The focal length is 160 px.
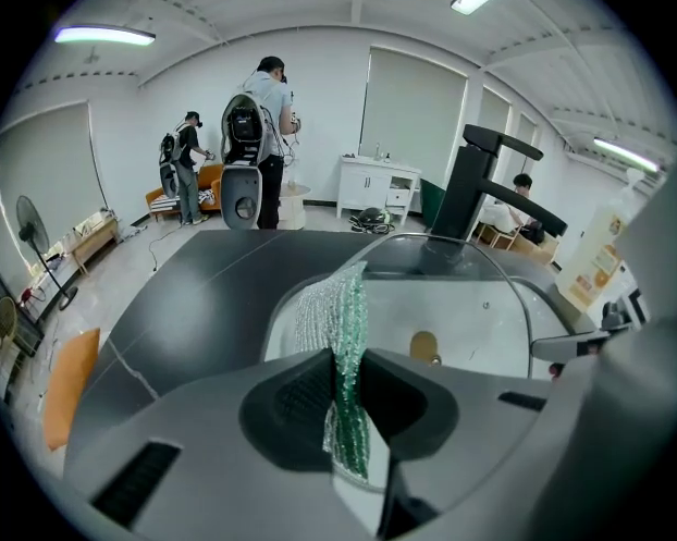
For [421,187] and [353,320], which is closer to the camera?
[353,320]

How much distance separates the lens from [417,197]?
219.8cm

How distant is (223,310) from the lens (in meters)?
0.130

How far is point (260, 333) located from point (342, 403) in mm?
80

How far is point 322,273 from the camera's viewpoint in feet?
0.568

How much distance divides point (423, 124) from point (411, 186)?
40.17 inches

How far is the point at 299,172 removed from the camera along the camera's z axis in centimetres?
182.6

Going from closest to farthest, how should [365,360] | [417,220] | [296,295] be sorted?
[365,360]
[296,295]
[417,220]

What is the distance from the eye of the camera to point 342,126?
172.2 centimetres

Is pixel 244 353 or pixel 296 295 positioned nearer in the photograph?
pixel 244 353

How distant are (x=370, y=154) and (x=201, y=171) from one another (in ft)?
8.169

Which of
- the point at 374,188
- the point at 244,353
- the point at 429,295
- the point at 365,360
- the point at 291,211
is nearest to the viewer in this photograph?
the point at 365,360

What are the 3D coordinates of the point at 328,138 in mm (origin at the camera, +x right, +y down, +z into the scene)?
(-143, -1735, 1808)

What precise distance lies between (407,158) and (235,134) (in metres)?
2.252

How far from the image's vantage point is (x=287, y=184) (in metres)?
1.711

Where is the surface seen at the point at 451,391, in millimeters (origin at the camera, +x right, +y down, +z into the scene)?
(41, 44, 45)

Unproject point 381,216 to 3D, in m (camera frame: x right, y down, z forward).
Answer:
(0.502, -0.639, 1.826)

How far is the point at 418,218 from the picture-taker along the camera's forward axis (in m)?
2.391

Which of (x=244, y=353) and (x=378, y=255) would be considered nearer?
(x=244, y=353)

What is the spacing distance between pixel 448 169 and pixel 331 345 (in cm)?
309.8

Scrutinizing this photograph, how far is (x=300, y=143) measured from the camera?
180.7cm

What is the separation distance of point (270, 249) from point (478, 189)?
0.854 feet

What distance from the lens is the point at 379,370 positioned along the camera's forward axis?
0.074 meters
